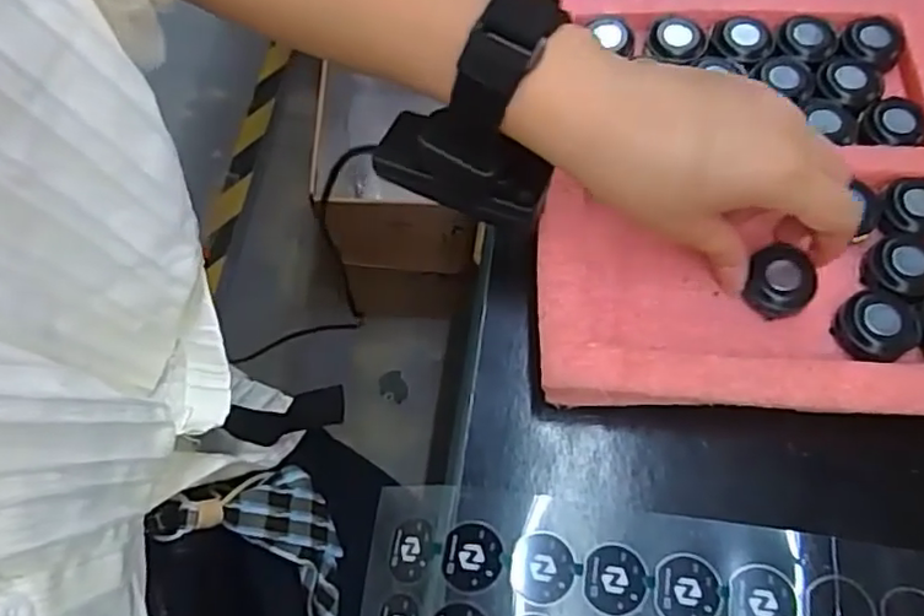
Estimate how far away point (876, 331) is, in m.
0.285
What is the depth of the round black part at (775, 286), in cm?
29.8
